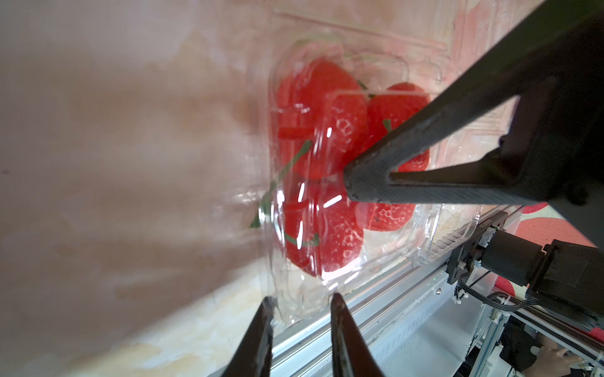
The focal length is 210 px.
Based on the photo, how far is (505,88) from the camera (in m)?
0.06

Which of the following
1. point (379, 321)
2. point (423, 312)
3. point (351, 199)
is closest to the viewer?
point (351, 199)

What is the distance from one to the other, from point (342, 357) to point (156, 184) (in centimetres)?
8.5

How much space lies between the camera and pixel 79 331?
0.251ft

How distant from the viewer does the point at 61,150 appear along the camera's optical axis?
61mm

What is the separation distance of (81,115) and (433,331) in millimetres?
493

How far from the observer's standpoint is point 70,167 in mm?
63

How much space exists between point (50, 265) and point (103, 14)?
7.3cm

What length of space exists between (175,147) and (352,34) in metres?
0.10

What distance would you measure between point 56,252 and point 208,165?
0.05 meters

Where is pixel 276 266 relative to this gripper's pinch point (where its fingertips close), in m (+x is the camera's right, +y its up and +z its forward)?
(-0.013, 0.008, 0.023)

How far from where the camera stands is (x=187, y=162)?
3.16 inches

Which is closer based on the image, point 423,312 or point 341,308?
point 341,308

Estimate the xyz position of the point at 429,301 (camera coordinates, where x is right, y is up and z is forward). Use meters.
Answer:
(0.185, -0.154, 0.298)

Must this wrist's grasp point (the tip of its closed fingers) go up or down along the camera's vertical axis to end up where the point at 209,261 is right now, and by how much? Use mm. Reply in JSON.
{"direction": "up", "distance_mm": 18}

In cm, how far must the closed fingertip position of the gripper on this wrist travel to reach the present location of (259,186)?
5.4

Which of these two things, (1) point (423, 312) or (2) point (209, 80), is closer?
(2) point (209, 80)

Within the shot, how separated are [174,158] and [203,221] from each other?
0.03m

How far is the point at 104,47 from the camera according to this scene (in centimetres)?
6.0

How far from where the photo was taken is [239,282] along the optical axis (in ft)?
0.36

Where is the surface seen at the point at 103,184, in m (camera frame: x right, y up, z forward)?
(-0.063, 0.000, 0.069)

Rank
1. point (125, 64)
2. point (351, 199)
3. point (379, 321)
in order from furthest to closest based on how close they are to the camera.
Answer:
point (379, 321) > point (351, 199) > point (125, 64)

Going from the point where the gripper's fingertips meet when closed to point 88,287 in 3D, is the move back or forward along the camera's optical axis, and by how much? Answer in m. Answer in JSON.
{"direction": "back", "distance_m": 0.021}

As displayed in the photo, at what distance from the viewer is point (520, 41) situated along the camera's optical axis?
56 millimetres

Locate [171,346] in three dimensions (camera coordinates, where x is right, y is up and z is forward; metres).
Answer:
(-0.059, -0.070, 0.098)

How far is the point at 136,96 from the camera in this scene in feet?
0.22

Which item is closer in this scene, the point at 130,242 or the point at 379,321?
the point at 130,242
